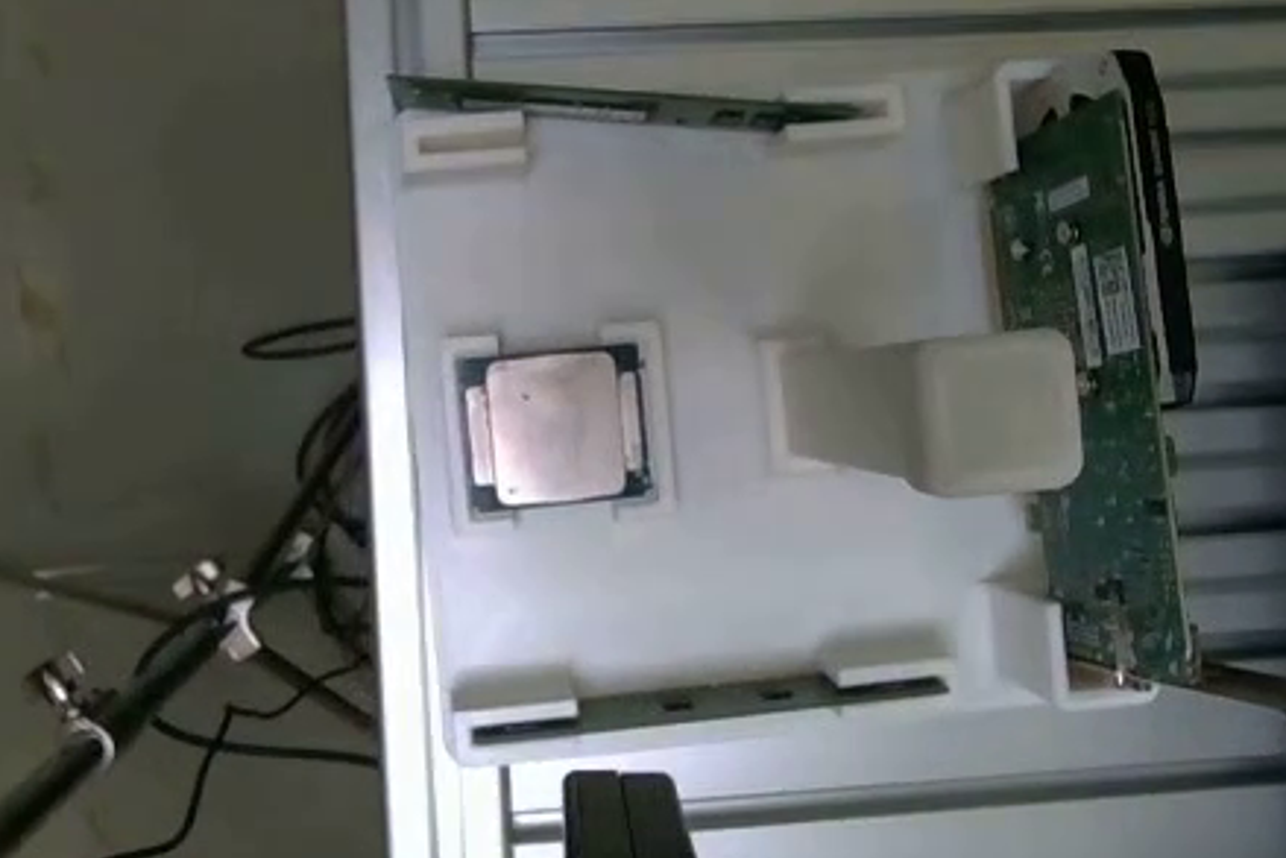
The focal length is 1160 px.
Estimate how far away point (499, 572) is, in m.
0.341
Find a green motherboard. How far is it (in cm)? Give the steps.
Pixel: (1067, 215)
Edges: (1053, 117), (1122, 672)
Apparent span = √((1122 - 1053)² + (672 - 117)²) = 559 px
Physical span ≈ 14.5 cm
Distance = focal length × physical span / apparent span = 1160 × 14.5 / 559 = 30.1 cm
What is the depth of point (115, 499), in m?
1.191
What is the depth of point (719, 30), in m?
0.355
